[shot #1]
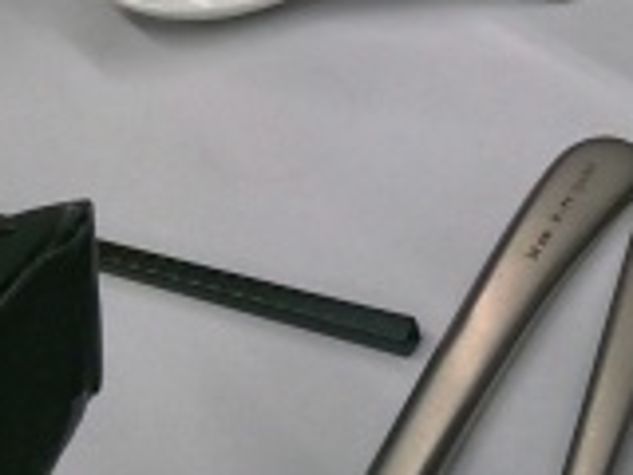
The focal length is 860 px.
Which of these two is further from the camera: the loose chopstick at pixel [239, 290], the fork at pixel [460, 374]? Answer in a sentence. As for the loose chopstick at pixel [239, 290] and the fork at pixel [460, 374], the farther away is the loose chopstick.
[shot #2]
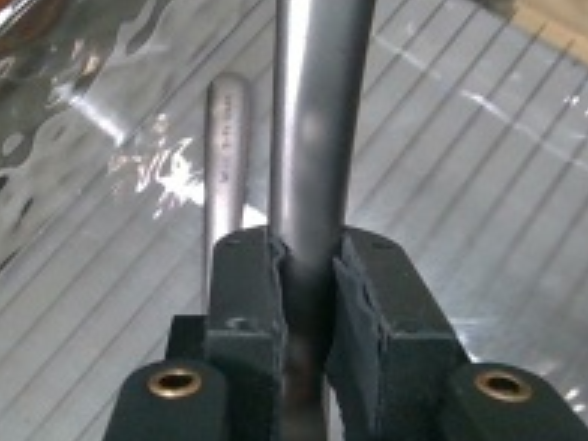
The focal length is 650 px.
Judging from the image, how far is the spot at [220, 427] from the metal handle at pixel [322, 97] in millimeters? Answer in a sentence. From the spot at [220, 427] to the metal handle at pixel [322, 97] it is 42 mm.
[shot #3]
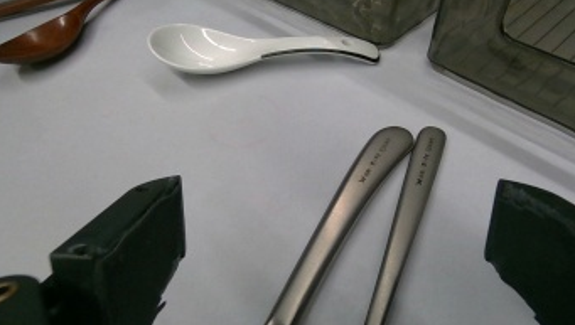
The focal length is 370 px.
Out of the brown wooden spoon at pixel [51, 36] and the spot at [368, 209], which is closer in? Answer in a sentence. Of the brown wooden spoon at pixel [51, 36] and the spot at [368, 209], the camera is closer to the spot at [368, 209].
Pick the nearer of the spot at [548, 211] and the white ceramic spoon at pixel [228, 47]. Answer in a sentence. Of the white ceramic spoon at pixel [228, 47] and the spot at [548, 211], the one nearer the lens is the spot at [548, 211].
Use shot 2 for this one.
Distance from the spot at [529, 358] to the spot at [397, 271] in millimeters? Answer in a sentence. The segment joining the spot at [397, 271] and the spot at [529, 358] has a length of 110 mm.
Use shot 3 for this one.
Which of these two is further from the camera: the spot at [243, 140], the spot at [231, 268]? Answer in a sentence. Comparing how far the spot at [243, 140] and the spot at [231, 268] are from the camera, the farther is the spot at [243, 140].
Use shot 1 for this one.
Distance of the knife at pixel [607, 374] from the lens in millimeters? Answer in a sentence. The knife at pixel [607, 374] is at a depth of 150 mm.
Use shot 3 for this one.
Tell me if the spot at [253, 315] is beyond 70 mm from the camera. yes
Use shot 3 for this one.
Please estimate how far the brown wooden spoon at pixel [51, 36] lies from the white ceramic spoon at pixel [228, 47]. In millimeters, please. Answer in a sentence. The distance separating the brown wooden spoon at pixel [51, 36] and the white ceramic spoon at pixel [228, 47] is roughly 131 mm.
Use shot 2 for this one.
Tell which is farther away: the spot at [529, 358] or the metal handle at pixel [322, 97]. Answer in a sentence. Seen from the camera, of the spot at [529, 358] and the metal handle at pixel [322, 97] the further one is the spot at [529, 358].
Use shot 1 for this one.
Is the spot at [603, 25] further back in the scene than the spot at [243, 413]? yes
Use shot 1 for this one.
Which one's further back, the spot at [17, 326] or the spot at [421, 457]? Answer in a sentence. Comparing how far the spot at [17, 326] and the spot at [421, 457] are from the camera, the farther is the spot at [421, 457].
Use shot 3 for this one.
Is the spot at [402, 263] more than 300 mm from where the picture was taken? no
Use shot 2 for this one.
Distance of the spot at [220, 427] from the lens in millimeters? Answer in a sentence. Seen from the camera, the spot at [220, 427] lies at a depth of 61 mm.
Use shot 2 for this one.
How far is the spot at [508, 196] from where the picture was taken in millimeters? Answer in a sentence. The camera sees the spot at [508, 196] at a depth of 194 mm.
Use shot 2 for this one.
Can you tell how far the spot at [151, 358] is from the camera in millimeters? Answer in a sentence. The spot at [151, 358] appears at a camera distance of 174 mm.
